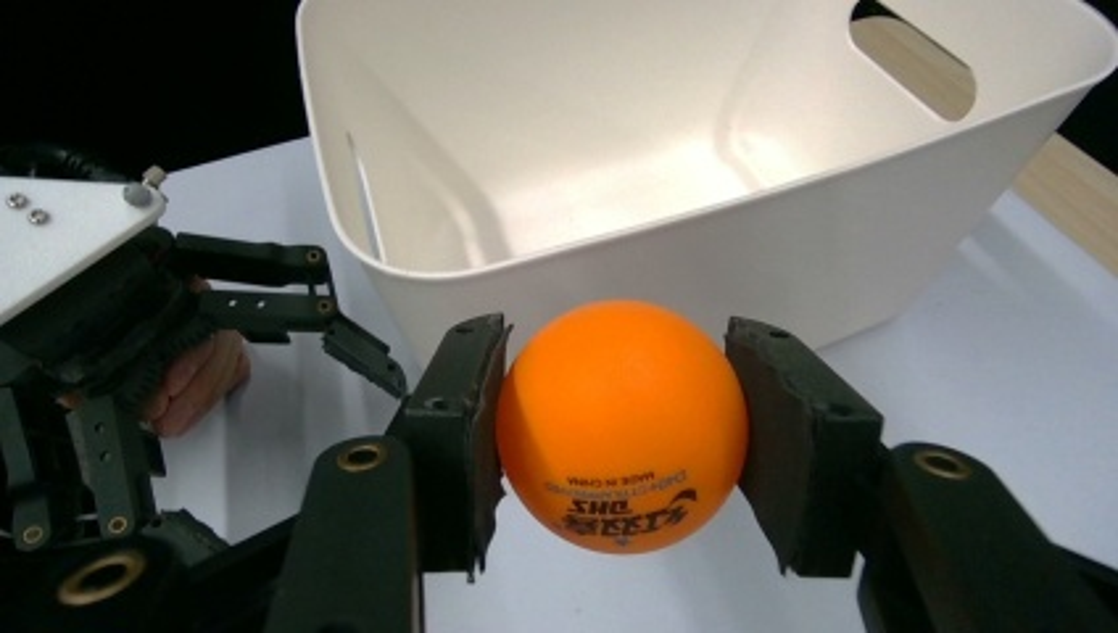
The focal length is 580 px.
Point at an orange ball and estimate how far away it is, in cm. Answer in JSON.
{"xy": [623, 425], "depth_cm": 7.9}
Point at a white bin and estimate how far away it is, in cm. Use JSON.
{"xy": [686, 251], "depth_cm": 16.6}
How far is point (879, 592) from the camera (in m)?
0.066
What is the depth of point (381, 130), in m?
0.276
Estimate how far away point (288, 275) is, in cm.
23.3
